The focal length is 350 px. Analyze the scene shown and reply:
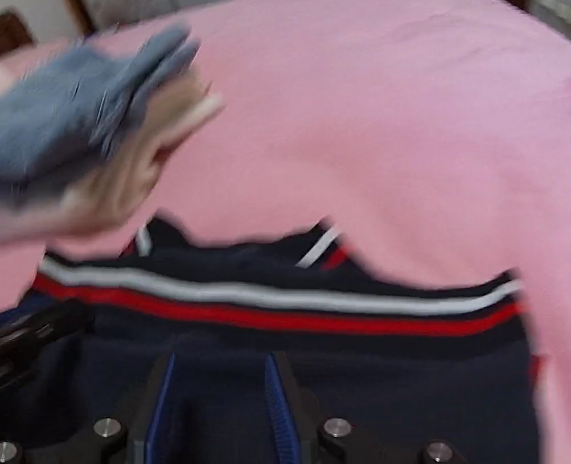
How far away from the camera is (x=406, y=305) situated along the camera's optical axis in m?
0.15

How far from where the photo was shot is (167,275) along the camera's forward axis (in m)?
0.19

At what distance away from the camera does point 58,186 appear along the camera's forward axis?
24.8cm

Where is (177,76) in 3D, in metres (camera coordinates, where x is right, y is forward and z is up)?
(-0.108, 0.336, 0.170)

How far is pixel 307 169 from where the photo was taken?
0.28 metres

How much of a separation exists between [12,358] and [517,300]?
22.4 cm

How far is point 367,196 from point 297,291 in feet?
0.35

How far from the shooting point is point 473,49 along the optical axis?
0.44 metres

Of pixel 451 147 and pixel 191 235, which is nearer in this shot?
pixel 191 235

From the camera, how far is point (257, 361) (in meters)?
0.15

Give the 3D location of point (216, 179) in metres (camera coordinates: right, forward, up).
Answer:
(-0.057, 0.289, 0.045)

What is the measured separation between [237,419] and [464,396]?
9.8 cm

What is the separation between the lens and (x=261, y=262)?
0.631 feet

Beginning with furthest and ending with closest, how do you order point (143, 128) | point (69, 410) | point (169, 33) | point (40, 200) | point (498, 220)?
point (169, 33) → point (143, 128) → point (40, 200) → point (498, 220) → point (69, 410)

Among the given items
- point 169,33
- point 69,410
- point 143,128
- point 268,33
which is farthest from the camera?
point 268,33

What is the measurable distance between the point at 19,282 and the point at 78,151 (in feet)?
0.46

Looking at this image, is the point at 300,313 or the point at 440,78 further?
the point at 440,78

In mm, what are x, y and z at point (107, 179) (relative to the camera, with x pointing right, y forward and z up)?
(-148, 264, 48)

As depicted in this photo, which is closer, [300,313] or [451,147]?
[300,313]

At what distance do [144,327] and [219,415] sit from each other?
0.07 meters

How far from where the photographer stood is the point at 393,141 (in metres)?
0.29

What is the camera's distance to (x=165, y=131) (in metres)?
0.34

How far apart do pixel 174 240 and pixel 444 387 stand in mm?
178
